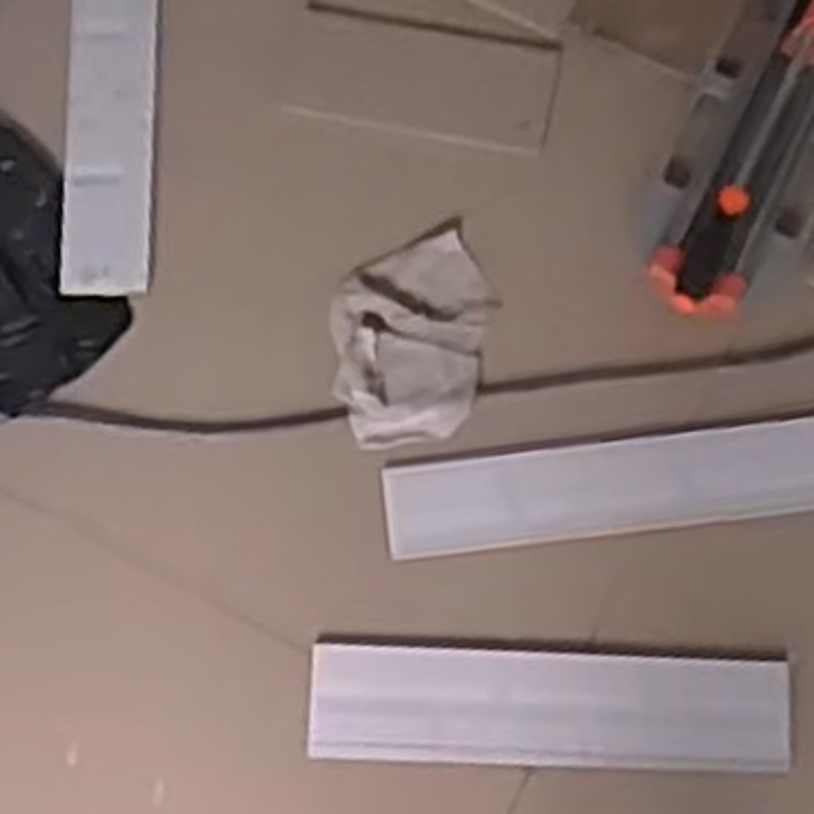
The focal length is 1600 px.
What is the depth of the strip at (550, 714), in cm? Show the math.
Endpoints: (308, 700), (792, 717)
Real size ≈ 41.0 cm
Size in pixels = √((792 − 308)² + (717 − 700)²) = 484 px
Distance = focal length × real size ÷ size in pixels = 1600 × 41.0 ÷ 484 = 135.5 cm
